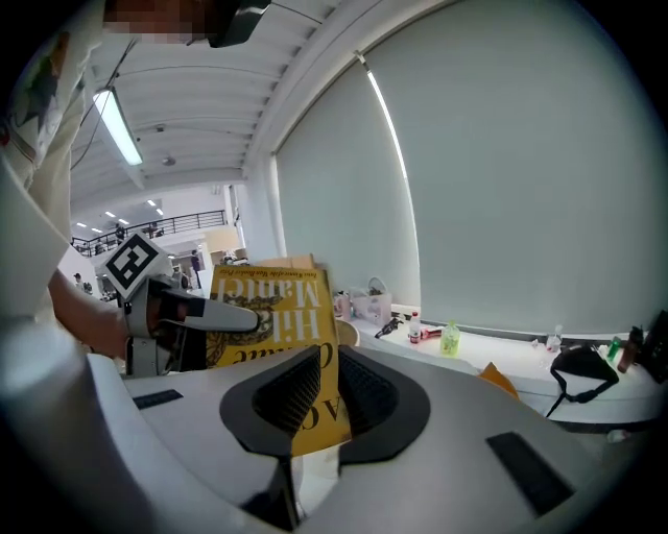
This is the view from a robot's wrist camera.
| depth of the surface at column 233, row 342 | 14.6 cm |
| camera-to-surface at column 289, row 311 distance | 18.9 cm |
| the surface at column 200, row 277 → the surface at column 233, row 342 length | 547.9 cm |
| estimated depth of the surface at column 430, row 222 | 79.1 cm |
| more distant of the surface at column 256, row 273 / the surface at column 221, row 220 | The surface at column 221, row 220 |
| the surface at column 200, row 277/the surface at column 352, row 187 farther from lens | The surface at column 200, row 277 |
